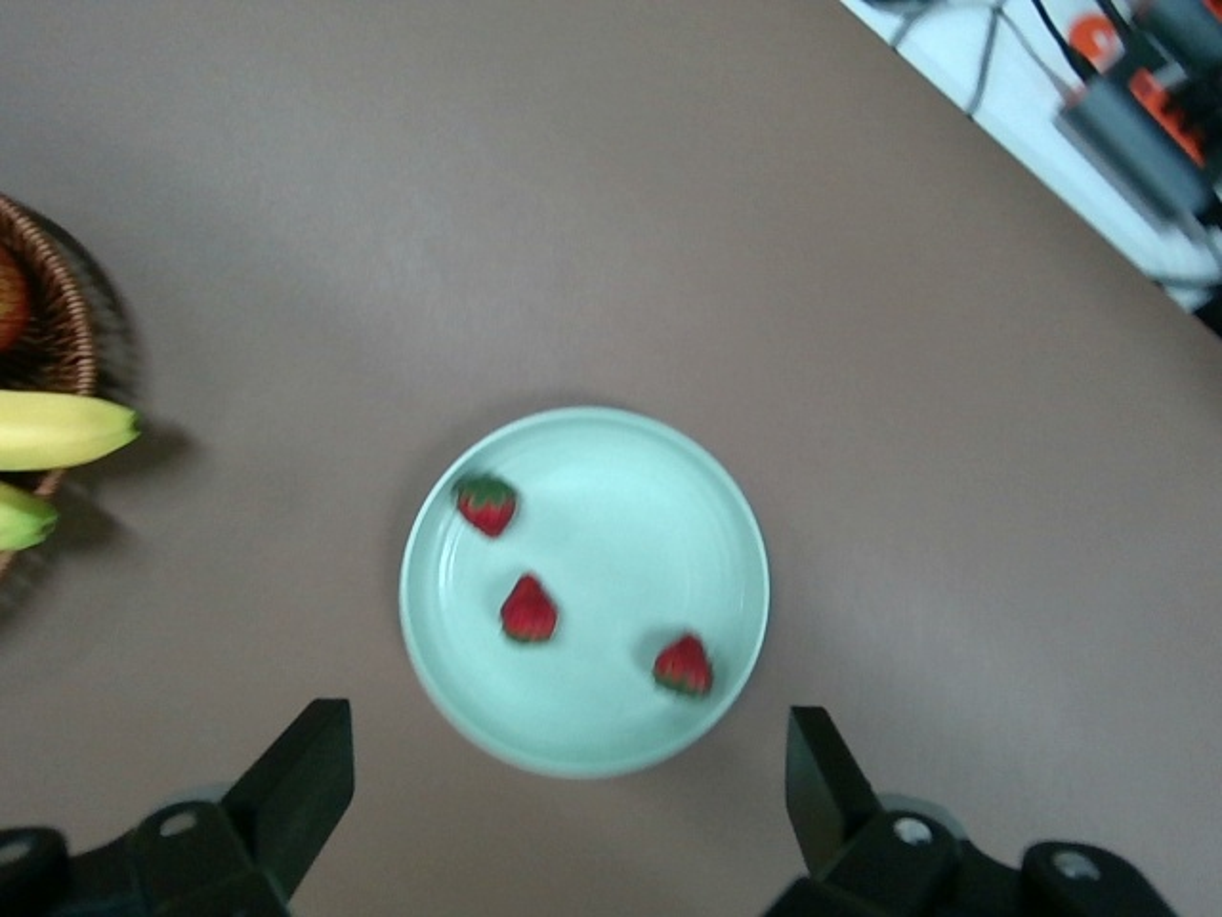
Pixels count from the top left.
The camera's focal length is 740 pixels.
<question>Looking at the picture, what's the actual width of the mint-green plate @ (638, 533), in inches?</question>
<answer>Approx. 7.8 inches.</answer>
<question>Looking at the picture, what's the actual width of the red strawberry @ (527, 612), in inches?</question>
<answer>Approx. 1.1 inches.</answer>
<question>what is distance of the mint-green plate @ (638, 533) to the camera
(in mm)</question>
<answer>Approx. 417 millimeters.</answer>
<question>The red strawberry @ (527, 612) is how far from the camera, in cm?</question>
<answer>Approx. 39.3 centimeters.</answer>
